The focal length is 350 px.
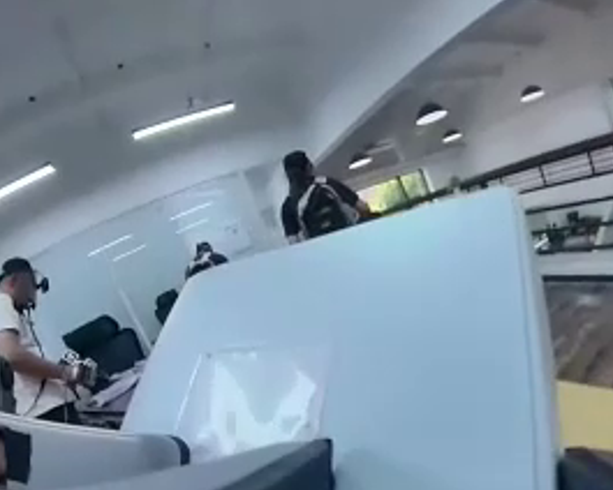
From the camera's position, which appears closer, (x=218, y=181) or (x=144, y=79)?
(x=144, y=79)

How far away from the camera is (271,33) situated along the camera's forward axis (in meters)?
4.50

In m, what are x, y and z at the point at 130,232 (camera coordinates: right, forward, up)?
(-2.557, 5.269, 0.205)

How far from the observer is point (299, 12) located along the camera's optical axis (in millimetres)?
4205

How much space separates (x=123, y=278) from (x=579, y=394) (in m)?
5.71

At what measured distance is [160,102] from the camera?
506.9 cm

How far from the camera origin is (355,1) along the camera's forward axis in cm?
350.4

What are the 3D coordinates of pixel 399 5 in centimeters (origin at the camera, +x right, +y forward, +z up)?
(70.7, 296.4, 230.3)

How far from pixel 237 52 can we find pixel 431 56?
9.327ft

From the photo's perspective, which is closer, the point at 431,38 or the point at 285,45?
the point at 431,38

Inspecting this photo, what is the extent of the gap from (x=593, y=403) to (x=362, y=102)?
4.23m

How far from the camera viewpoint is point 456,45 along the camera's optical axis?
2669 mm

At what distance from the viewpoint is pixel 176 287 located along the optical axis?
5.35m

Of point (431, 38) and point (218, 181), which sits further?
point (218, 181)

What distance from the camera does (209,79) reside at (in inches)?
197.65

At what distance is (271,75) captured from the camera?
546.4 centimetres

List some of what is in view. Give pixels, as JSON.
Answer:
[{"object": "folder", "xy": [368, 373]}]

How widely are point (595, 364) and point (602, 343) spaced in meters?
0.19
